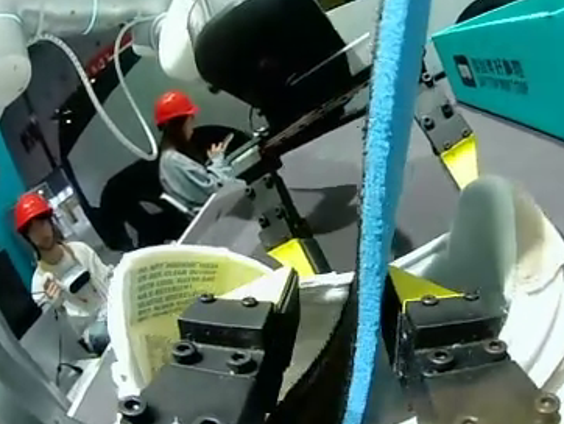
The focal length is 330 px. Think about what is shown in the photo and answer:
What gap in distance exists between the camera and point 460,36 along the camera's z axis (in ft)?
1.249

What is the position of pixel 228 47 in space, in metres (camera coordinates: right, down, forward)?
(-0.027, -0.073, 0.137)

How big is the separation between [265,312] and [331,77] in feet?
0.448

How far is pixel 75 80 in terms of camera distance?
3.766m

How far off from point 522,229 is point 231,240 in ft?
1.594

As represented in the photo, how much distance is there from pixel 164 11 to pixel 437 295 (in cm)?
68.0

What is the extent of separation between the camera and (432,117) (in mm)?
149

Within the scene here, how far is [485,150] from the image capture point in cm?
34.4

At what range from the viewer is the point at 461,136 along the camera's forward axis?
139 mm

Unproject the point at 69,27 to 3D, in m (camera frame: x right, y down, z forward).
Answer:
(-0.365, -0.269, 0.396)

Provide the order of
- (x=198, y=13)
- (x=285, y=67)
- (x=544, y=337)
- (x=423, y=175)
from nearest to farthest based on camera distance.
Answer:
(x=544, y=337) < (x=198, y=13) < (x=285, y=67) < (x=423, y=175)

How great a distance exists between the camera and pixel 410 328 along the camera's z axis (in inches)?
3.10

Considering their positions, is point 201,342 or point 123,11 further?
point 123,11

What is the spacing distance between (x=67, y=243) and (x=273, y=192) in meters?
1.733

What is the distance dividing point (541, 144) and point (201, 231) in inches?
24.44

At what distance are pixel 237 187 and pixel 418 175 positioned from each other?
1.812ft

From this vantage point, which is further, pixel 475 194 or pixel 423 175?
pixel 423 175

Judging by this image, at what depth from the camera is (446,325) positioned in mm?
74

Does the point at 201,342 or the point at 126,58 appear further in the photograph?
the point at 126,58

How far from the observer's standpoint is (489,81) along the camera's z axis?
0.365 metres

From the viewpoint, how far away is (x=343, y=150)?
0.667 m

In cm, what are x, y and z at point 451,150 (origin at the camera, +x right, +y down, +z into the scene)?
(8.1, -2.8, 14.2)

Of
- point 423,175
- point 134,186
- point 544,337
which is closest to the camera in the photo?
point 544,337
